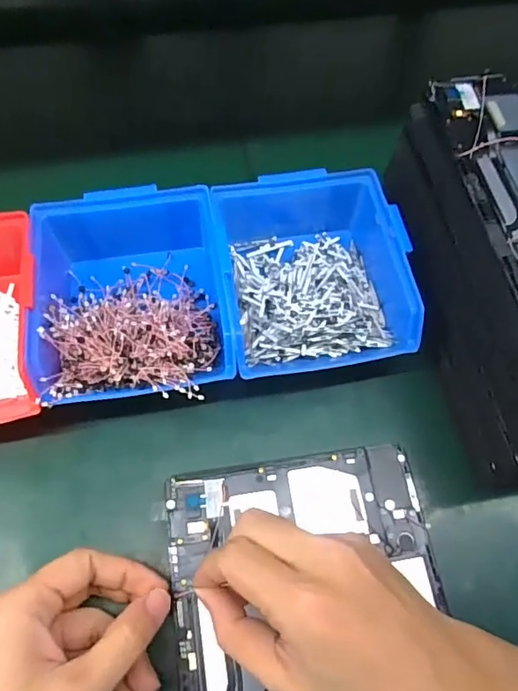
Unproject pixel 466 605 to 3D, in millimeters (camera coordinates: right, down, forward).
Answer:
(128, 160, 310)

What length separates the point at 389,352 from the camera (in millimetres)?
336

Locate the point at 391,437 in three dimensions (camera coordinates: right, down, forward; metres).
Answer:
(0.093, 0.065, 0.355)

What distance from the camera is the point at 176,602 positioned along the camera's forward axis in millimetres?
278

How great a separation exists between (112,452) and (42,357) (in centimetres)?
8.0

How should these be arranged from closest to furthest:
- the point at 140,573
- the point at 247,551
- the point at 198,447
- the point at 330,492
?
the point at 247,551
the point at 140,573
the point at 330,492
the point at 198,447

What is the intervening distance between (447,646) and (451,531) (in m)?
0.104

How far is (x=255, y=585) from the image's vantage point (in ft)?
0.742

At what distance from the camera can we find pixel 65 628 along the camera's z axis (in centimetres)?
27.5

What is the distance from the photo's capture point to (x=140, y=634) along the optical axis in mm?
250

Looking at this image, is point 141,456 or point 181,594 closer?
point 181,594

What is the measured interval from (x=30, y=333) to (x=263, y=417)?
163mm

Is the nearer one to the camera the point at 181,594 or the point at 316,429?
the point at 181,594

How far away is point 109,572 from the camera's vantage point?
0.896 feet

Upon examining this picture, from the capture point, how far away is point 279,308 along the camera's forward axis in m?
0.361

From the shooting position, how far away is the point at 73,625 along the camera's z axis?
0.277m

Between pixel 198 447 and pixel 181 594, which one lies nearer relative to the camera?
pixel 181 594

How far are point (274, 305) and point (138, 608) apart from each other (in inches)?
8.15

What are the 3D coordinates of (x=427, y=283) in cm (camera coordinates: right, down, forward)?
(12.2, -4.5, 36.5)

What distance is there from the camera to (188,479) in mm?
305

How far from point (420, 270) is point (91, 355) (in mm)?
238

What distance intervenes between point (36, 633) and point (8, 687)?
0.024m

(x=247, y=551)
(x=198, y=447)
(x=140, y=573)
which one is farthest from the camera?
(x=198, y=447)
